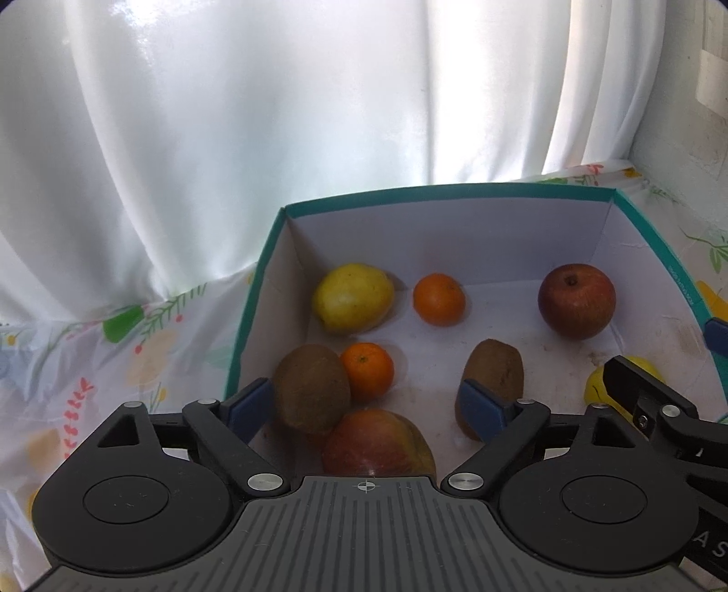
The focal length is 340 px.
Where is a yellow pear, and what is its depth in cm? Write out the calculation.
Position in the image: (352, 299)
Edge pixels: (321, 322), (386, 274)
Span in the image = √((386 − 321)² + (322 − 274)²) = 81 px
Real span ≈ 6.4 cm
Distance = focal length × real span ÷ span in the image = 340 × 6.4 ÷ 81 = 26.9 cm
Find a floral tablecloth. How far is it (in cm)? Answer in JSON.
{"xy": [113, 364], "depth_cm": 30.1}
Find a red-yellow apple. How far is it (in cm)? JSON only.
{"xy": [377, 442], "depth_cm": 16.4}
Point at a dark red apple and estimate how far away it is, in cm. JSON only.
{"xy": [577, 301], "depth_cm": 22.4}
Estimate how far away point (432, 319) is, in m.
0.269
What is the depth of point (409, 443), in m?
0.164
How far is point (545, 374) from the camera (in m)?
0.238
